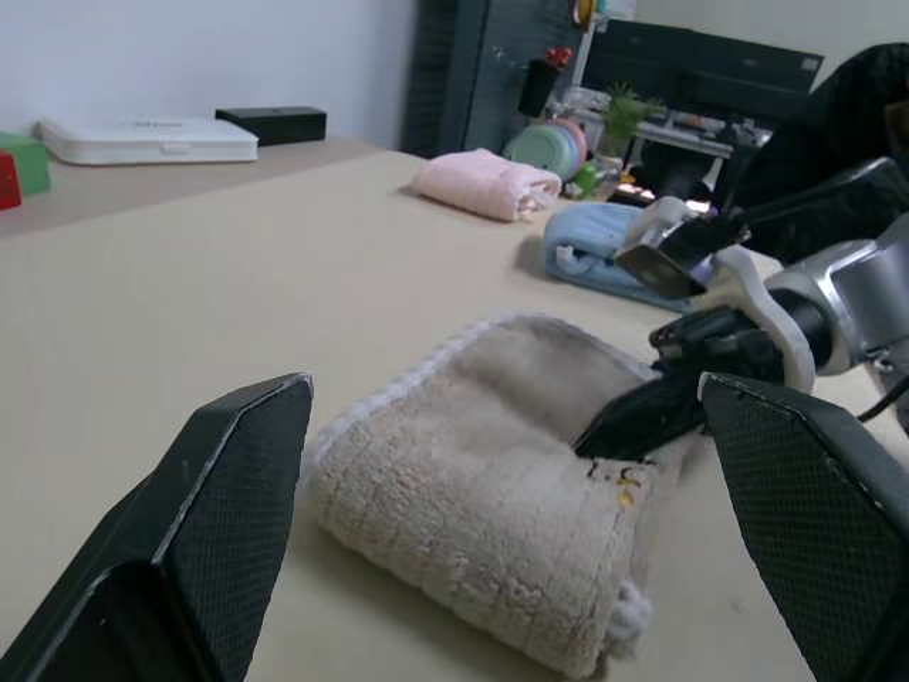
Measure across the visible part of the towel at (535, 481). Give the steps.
True span ≈ 11.8 cm
Opposite edges: (379, 391), (651, 548)
Span in pixels = √((651 - 379)² + (548 - 391)²) = 314 px
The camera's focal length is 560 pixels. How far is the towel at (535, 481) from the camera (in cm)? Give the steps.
Depth = focal length · true span / span in pixels = 560 · 11.8 / 314 = 21.0 cm
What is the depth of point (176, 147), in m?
0.569
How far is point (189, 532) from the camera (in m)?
0.060
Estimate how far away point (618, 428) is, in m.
0.239
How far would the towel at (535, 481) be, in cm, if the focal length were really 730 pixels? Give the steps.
Depth = focal length · true span / span in pixels = 730 · 11.8 / 314 = 27.4 cm
